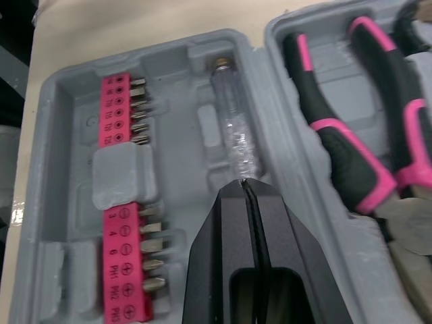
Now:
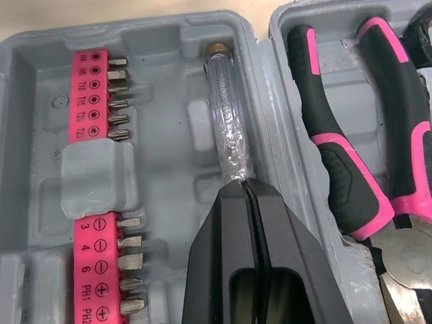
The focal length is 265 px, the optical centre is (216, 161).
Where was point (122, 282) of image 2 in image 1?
[145, 262]
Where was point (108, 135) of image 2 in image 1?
[130, 140]
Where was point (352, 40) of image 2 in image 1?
[345, 41]
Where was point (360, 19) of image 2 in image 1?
[347, 21]
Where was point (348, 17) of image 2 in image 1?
[337, 22]
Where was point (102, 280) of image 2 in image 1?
[127, 260]
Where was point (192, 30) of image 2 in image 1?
[198, 48]
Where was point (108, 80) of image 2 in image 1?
[130, 97]
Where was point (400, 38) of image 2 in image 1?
[389, 33]
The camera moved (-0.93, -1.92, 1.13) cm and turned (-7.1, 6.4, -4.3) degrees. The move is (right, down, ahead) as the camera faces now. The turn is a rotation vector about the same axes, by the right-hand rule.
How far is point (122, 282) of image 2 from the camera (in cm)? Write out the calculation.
Match in image 1: (145, 262)
Lens distortion: small
With the camera's turn undone = (145, 262) rotated by (7.1, -6.4, 4.3) degrees = (109, 222)
Shift in y = 222 − 282 = -60 px
Pixels from centre = 222 − 161 = 61 px
Depth = (focal length × move down − pixels from centre × move ahead) / shift = (265 × (-1.92) − 61 × 1.13) / (-60) = (-508.8 − 68.93) / (-60) = -577.73 / (-60) = 9.6 cm
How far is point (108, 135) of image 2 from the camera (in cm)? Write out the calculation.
Match in image 1: (130, 140)
Lens distortion: small
With the camera's turn undone = (130, 140) rotated by (7.1, -6.4, 4.3) degrees = (97, 97)
Shift in y = 97 − 135 = -38 px
Pixels from centre = 97 − 161 = -64 px
Depth = (focal length × move down − pixels from centre × move ahead) / shift = (265 × (-1.92) − (-64) × 1.13) / (-38) = (-508.8 − (-72.32)) / (-38) = -436.48 / (-38) = 11.5 cm
